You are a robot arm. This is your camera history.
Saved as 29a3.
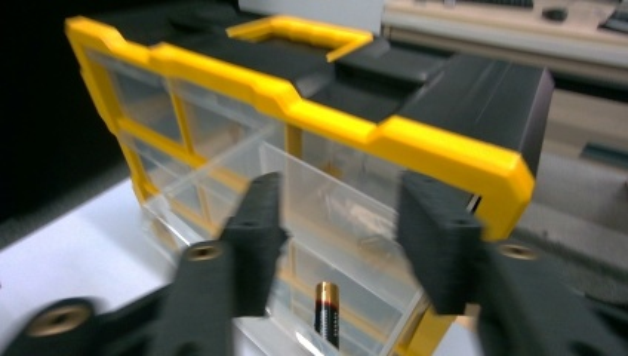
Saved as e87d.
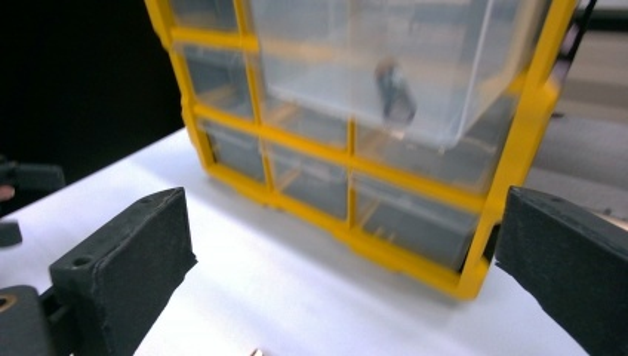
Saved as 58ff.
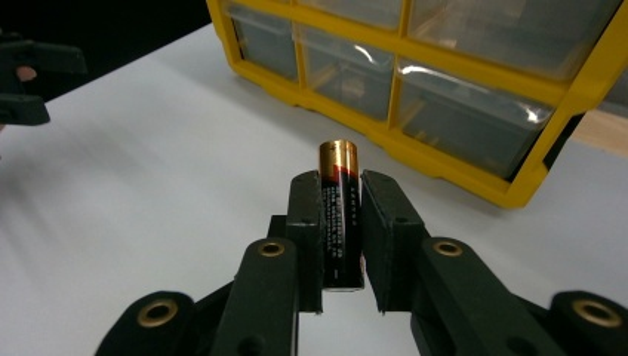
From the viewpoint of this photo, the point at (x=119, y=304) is 25.6 cm away.
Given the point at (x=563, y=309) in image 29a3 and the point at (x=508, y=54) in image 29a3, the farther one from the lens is the point at (x=508, y=54) in image 29a3.
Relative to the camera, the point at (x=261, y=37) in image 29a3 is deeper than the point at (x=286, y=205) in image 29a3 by 10.5 cm.
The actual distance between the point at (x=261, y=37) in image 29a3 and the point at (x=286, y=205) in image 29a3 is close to 19.0 cm.
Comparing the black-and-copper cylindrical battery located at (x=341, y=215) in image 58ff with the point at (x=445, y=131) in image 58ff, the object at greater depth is the point at (x=445, y=131) in image 58ff.
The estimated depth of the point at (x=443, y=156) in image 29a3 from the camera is 14.7 cm.
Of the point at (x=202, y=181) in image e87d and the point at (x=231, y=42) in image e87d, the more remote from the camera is the point at (x=202, y=181) in image e87d.
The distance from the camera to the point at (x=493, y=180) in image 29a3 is 13.8 cm.
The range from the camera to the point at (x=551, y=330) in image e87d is 27.4 cm.
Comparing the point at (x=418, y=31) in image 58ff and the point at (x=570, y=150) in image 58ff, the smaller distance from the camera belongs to the point at (x=418, y=31) in image 58ff.
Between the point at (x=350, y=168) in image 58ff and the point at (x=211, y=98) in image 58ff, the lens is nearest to the point at (x=350, y=168) in image 58ff.
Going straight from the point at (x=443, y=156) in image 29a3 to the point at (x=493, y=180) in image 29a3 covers 2.3 cm.
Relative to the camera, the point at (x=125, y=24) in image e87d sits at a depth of 91.8 cm.
